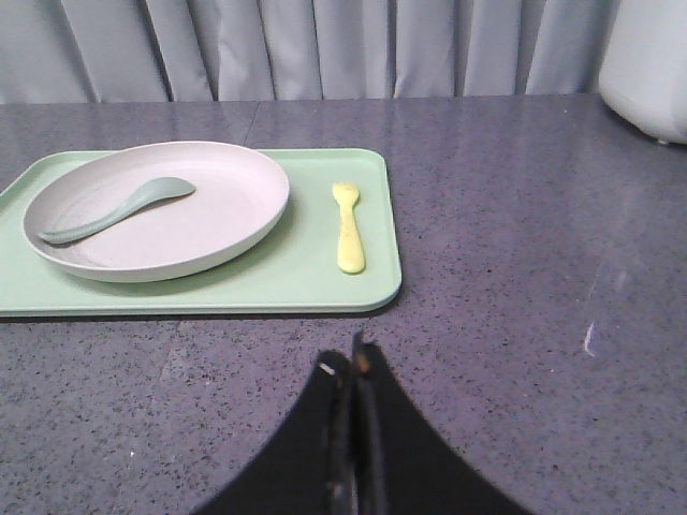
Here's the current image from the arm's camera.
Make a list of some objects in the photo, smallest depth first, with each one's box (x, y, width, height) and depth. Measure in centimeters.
green tray: [0, 149, 401, 168]; 42.6 cm
yellow spoon: [332, 182, 33, 92]; 43.1 cm
pale green spoon: [38, 177, 157, 68]; 50.1 cm
white plate: [24, 142, 265, 140]; 51.9 cm
white cylindrical container: [599, 0, 88, 144]; 59.8 cm

